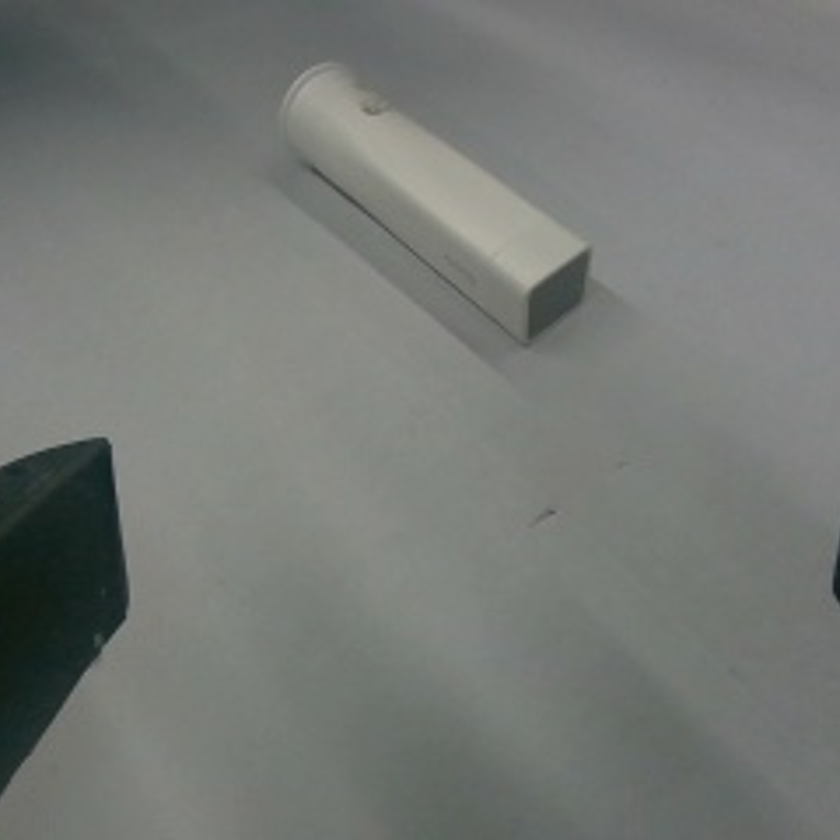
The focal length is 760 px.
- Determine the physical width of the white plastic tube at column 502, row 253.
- Approximately 2.3 centimetres.
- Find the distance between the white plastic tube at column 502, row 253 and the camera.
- Approximately 15.7 centimetres.
